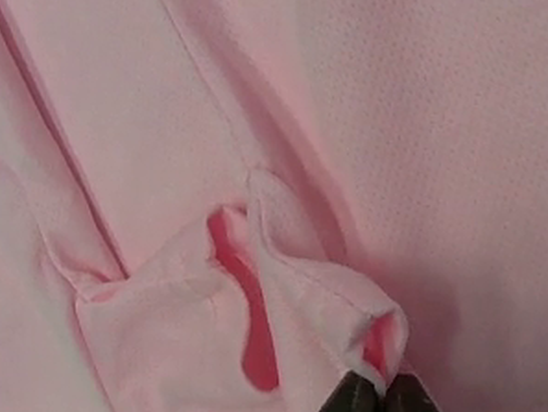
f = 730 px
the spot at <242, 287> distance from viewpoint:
172 mm
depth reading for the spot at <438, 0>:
132 mm
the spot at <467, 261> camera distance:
139 mm
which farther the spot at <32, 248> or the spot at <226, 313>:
the spot at <32, 248>
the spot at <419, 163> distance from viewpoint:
141 mm
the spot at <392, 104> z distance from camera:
142 mm
